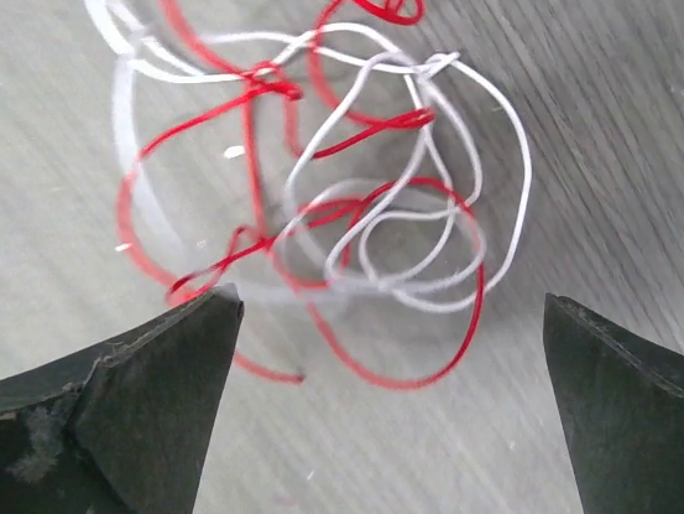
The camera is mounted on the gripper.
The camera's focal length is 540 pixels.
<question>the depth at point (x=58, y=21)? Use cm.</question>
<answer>Estimated at 17.8 centimeters.</answer>
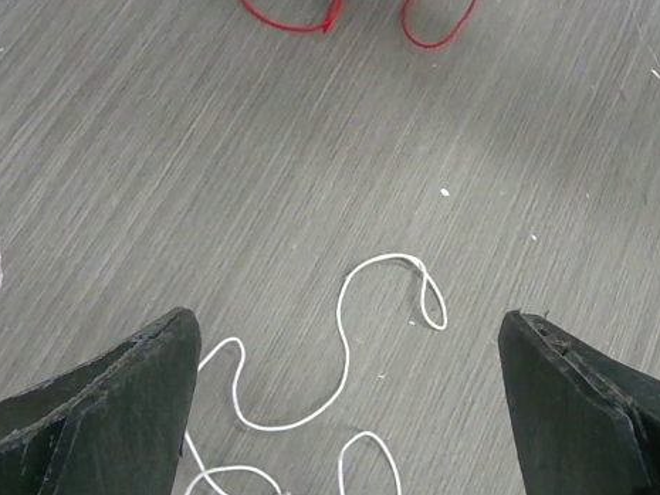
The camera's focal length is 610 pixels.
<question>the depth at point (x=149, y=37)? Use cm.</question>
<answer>Estimated at 35.0 centimeters.</answer>
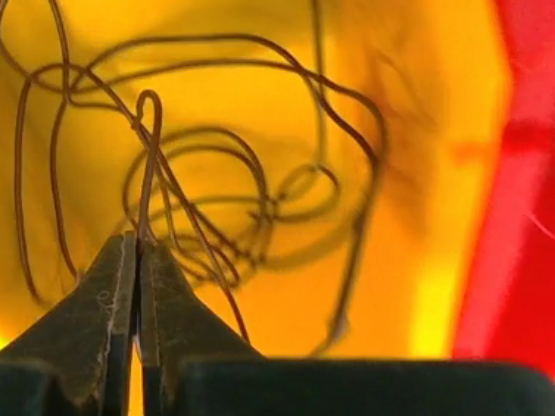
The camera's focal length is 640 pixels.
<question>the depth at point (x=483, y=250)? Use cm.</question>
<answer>Estimated at 14.4 centimeters.</answer>
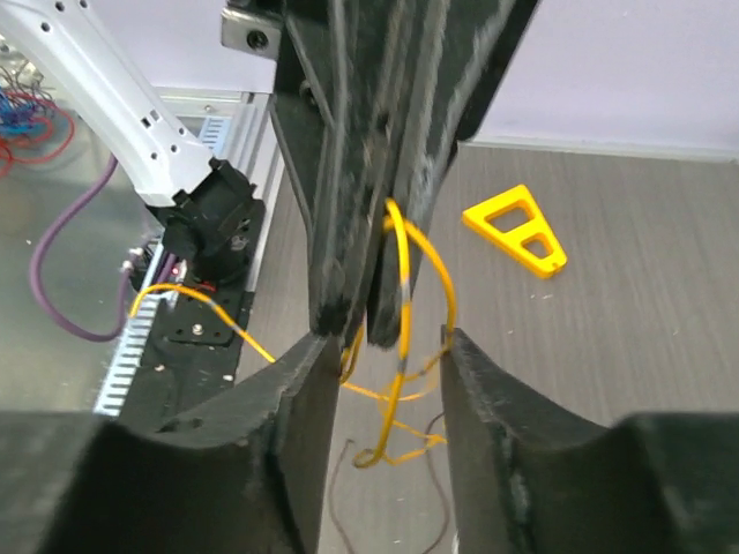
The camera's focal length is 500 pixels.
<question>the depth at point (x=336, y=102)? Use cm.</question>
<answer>Estimated at 9.0 centimeters.</answer>
